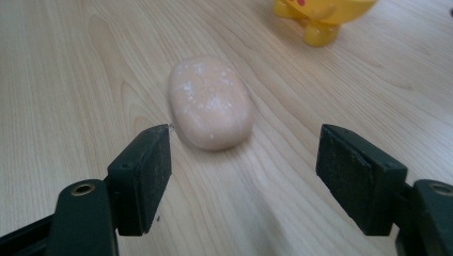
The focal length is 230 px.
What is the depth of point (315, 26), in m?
0.225
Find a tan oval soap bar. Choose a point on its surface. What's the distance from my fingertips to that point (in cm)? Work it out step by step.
Where the fingertips would meet: at (244, 145), depth ~ 11.2 cm
Tan oval soap bar: at (209, 99), depth ~ 16.7 cm
Forward = object depth - fingertip depth = 16.7 - 11.2 = 5.5 cm
Right of the fingertips ~ -2.0 cm
Down from the fingertips ~ -2.9 cm
Straight-line distance = sqrt(forward**2 + right**2 + down**2) = sqrt(5.5**2 + (-2.0)**2 + (-2.9)**2) = 6.5 cm
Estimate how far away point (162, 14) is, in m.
0.278
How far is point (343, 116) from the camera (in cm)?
18.8
